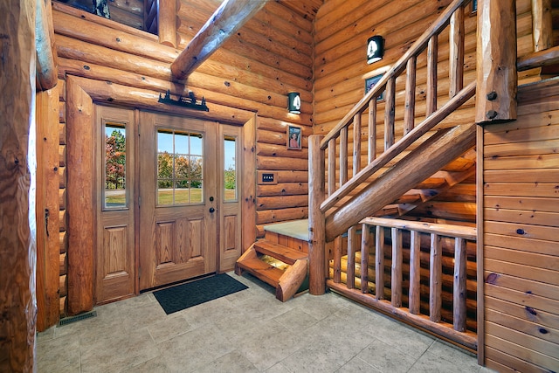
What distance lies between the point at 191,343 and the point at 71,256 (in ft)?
4.99

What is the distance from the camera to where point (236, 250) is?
3789 millimetres

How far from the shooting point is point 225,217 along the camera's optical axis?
3699mm

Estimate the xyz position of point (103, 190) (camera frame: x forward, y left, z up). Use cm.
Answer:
(277, 193, -5)

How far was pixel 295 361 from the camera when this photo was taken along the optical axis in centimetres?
187

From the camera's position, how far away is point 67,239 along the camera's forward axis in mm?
2492

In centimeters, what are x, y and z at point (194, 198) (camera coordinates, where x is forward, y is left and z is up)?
(344, 116, -17)

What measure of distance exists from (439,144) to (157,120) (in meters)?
3.05

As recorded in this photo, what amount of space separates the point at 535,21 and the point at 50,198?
15.9ft

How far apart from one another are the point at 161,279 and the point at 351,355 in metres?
2.35

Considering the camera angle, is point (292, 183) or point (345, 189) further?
point (292, 183)

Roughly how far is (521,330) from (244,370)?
6.11ft

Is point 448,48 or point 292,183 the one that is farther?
point 292,183

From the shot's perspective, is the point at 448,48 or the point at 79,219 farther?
the point at 448,48

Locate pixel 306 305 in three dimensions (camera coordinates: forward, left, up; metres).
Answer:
(2.71, -0.29, -1.27)

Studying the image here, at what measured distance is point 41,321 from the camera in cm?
222

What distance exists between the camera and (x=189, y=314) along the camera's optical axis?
8.25ft

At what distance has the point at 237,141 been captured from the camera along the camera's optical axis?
379cm

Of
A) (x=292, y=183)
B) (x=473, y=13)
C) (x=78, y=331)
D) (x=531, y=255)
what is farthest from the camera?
(x=292, y=183)

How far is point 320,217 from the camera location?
9.62 feet

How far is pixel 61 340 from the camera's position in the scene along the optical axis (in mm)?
2113

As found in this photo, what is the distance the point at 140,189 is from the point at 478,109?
332 cm

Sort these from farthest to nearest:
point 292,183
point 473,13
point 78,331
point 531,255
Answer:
1. point 292,183
2. point 473,13
3. point 78,331
4. point 531,255
